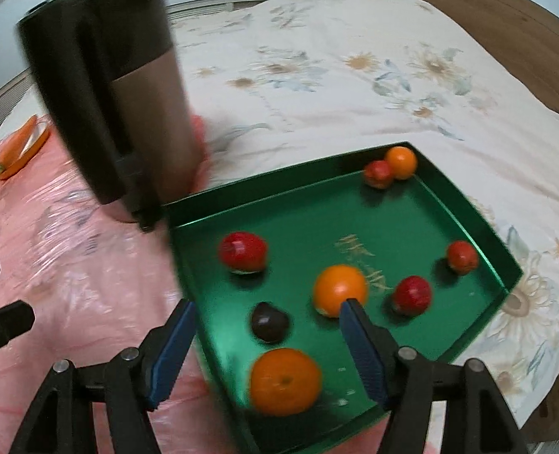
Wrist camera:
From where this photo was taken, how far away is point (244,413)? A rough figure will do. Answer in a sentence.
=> The estimated depth of point (244,413) from the camera is 14 cm.
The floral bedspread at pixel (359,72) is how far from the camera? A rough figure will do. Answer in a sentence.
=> The estimated depth of the floral bedspread at pixel (359,72) from the camera is 45 cm.
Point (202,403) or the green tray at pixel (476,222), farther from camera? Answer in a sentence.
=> In terms of distance to the camera, between point (202,403) and the green tray at pixel (476,222) the larger belongs to the green tray at pixel (476,222).
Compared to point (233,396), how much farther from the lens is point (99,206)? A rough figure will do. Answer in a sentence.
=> Along the optical axis, point (99,206) lies beyond point (233,396) by 11 cm.
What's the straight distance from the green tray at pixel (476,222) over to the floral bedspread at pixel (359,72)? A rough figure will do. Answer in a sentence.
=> The green tray at pixel (476,222) and the floral bedspread at pixel (359,72) are 39 cm apart.
